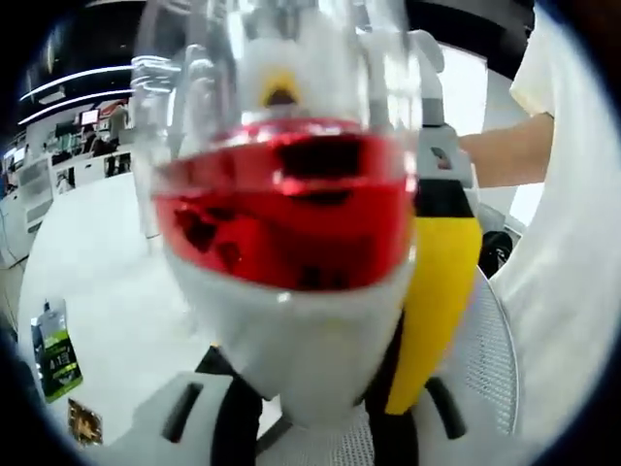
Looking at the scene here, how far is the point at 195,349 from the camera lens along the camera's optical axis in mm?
177

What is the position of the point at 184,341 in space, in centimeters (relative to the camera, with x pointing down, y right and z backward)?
(12.7, -15.2, -18.1)

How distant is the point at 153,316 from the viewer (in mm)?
190

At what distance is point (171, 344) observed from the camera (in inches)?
6.67

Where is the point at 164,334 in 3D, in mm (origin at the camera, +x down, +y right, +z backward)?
(122, -181, -176)

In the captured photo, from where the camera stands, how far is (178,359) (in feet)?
0.51

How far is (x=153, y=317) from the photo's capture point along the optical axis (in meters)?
0.19

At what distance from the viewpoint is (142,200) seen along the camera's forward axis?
24.6cm

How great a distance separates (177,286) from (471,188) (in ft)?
1.11

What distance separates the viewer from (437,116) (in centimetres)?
8.5

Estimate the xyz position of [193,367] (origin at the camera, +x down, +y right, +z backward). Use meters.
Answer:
(0.144, -0.130, -0.157)

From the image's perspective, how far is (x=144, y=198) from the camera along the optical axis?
247 millimetres

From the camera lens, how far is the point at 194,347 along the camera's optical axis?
180mm
